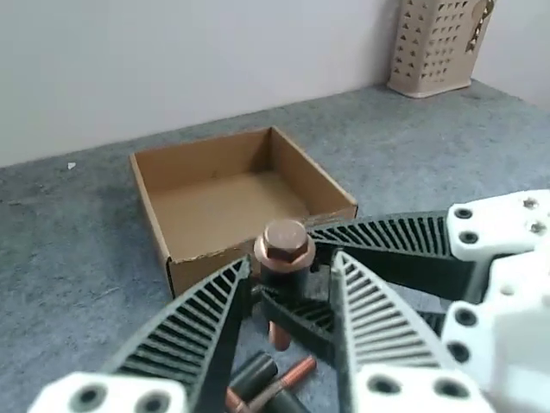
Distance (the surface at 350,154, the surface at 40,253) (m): 0.33
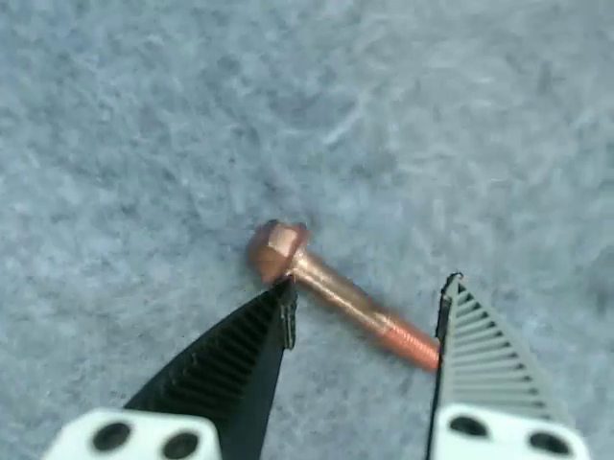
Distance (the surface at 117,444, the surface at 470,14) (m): 0.14
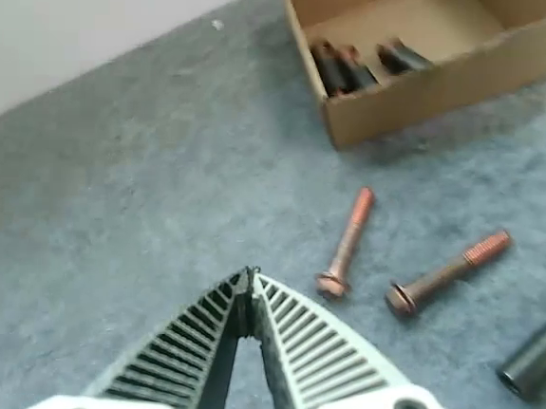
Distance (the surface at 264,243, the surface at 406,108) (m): 0.13
